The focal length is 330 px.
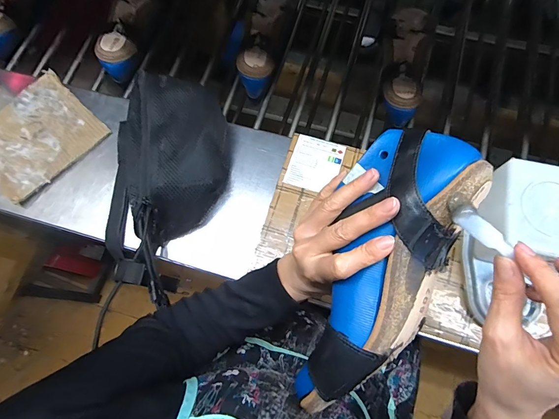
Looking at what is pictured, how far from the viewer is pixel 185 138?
0.461 m

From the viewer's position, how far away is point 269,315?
0.355 m

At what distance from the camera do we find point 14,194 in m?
0.516

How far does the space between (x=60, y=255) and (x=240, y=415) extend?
41.30 inches

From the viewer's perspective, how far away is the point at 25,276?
92.2 centimetres

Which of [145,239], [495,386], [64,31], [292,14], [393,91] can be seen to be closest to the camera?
[495,386]

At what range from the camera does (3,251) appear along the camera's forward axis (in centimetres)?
80.1

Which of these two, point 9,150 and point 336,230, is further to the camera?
point 9,150

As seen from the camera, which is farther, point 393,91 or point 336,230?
point 393,91

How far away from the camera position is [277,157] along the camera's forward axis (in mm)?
520

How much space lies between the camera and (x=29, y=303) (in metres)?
1.230

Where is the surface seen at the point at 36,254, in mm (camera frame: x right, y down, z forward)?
(-647, 119, 902)

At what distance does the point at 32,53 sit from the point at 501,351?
93.0 cm

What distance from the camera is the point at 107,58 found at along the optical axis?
1.957 feet

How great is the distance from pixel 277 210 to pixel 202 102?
0.191m

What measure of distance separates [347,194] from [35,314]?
1421mm

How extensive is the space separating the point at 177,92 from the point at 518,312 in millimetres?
468

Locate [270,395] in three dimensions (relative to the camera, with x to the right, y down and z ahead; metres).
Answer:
(-0.006, 0.147, 0.263)

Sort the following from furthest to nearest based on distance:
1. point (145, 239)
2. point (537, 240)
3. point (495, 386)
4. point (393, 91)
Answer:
point (393, 91) > point (145, 239) > point (537, 240) > point (495, 386)

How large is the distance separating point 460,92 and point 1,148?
105.9 centimetres

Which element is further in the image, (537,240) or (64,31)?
(64,31)

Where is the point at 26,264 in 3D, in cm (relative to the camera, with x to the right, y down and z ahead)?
(-65.2, 14.3, 87.6)

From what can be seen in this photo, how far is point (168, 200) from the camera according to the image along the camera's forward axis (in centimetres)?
44.6
